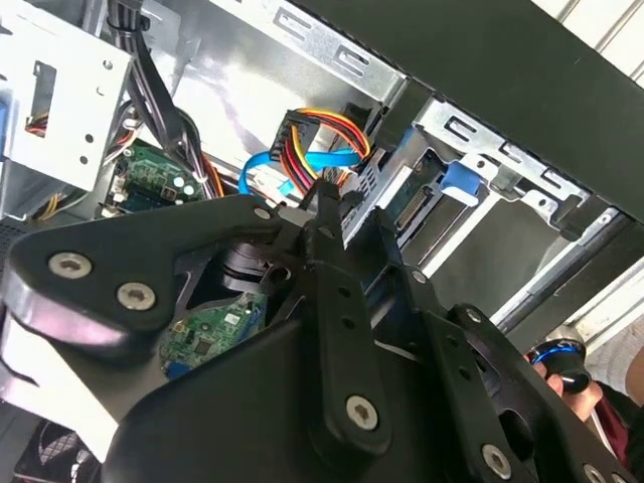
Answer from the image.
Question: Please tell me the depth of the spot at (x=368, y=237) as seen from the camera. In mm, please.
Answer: 142

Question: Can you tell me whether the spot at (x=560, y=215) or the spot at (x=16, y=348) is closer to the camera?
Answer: spot at (x=16, y=348)

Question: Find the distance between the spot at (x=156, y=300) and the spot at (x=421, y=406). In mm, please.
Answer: 54

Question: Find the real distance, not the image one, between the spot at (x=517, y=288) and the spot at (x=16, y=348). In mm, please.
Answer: 198

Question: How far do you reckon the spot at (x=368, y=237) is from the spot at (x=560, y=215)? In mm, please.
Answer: 94

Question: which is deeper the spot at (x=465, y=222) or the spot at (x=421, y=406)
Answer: spot at (x=465, y=222)

